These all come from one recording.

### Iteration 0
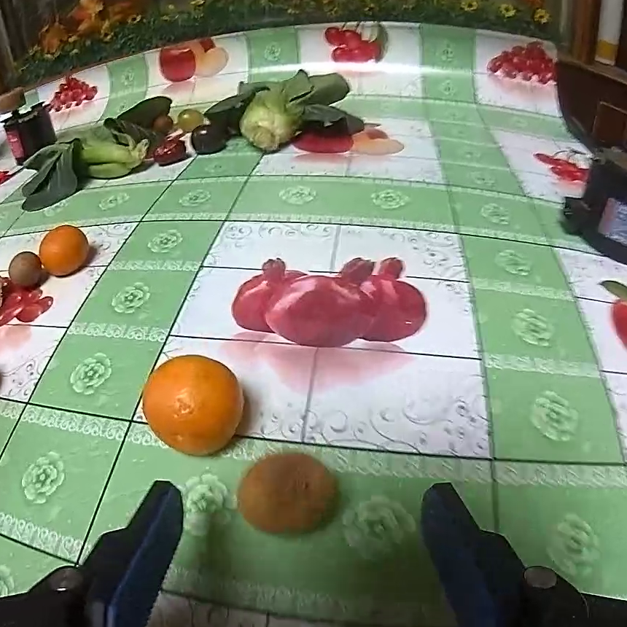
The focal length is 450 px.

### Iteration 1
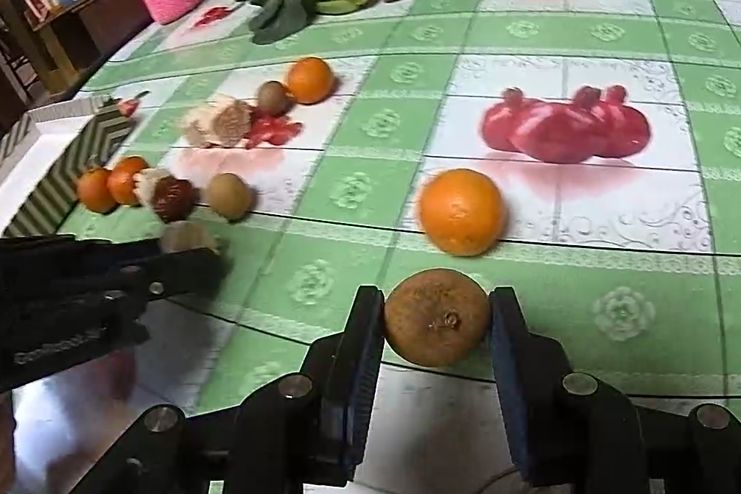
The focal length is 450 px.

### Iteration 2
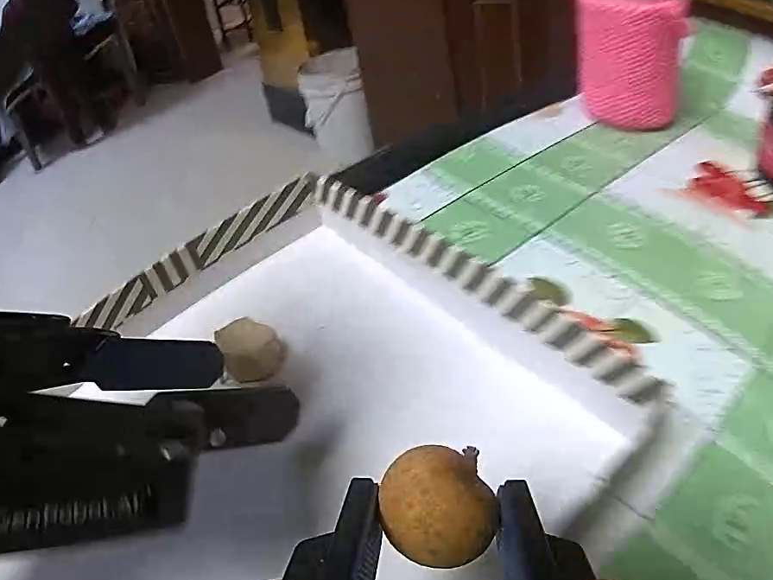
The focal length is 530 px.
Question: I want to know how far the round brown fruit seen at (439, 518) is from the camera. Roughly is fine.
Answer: That's 107 mm.

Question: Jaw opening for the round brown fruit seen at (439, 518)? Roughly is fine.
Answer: 26 mm or so.


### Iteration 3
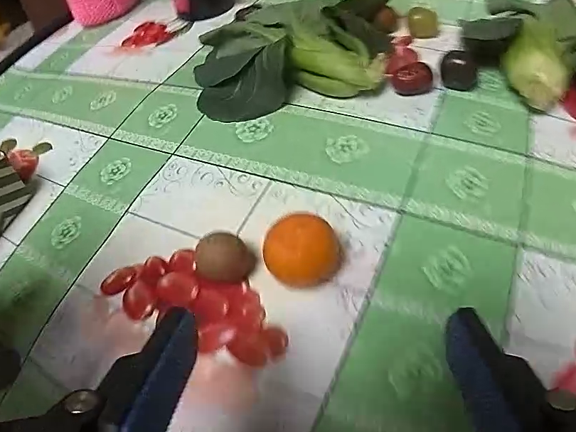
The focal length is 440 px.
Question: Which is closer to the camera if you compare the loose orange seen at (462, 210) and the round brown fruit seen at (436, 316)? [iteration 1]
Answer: The closer one is the round brown fruit.

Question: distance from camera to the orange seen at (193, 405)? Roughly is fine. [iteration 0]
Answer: Somewhere near 137 mm.

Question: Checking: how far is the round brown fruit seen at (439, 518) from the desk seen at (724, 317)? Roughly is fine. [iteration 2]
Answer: It's about 190 mm.

